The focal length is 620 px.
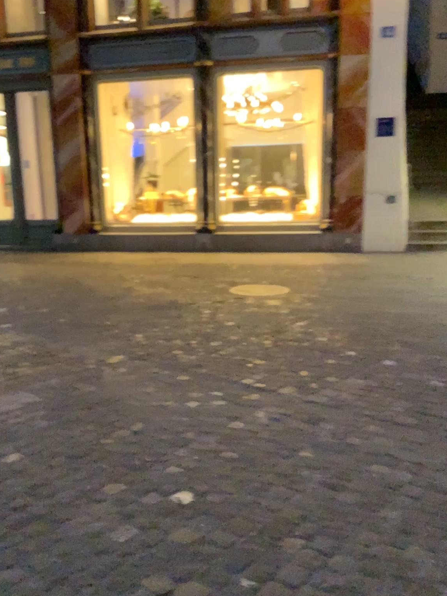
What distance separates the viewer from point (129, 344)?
4.88 m

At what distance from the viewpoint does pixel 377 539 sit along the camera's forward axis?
2239 millimetres

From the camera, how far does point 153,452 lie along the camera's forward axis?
117 inches

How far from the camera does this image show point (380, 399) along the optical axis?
371 cm

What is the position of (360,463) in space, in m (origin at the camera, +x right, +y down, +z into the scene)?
(0.63, 0.76, 2.86)

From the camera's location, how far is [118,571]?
2036mm

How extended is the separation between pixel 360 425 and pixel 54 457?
1.58 meters

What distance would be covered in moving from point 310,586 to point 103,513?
2.84 ft

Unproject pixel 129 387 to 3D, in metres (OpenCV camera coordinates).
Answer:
(-0.59, 0.57, 3.90)

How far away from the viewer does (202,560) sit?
6.92 feet

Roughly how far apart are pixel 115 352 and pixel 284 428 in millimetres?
1803

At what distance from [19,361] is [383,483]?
9.13ft

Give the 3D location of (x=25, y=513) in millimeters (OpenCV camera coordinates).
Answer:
(-777, 844, 2396)

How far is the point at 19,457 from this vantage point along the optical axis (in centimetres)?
289

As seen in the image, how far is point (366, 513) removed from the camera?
7.95 feet

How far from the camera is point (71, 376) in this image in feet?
13.5
